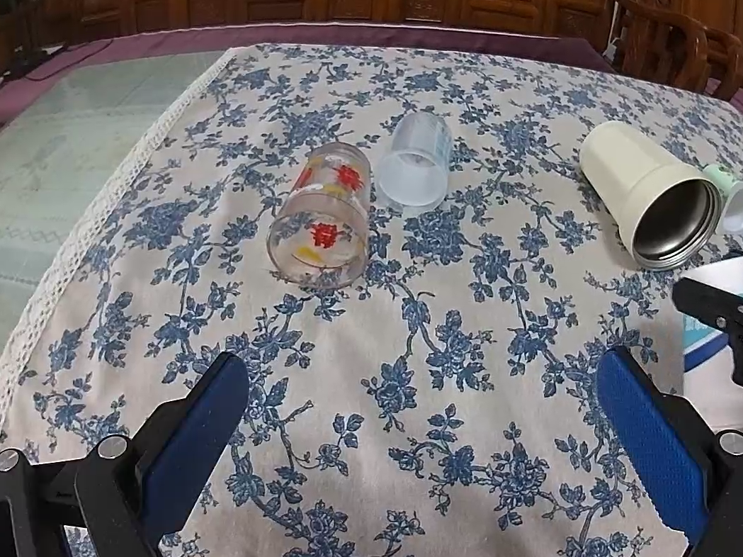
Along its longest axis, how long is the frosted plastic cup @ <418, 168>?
about 87 millimeters
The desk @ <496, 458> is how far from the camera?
about 209 millimeters
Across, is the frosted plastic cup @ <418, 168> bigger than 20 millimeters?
yes
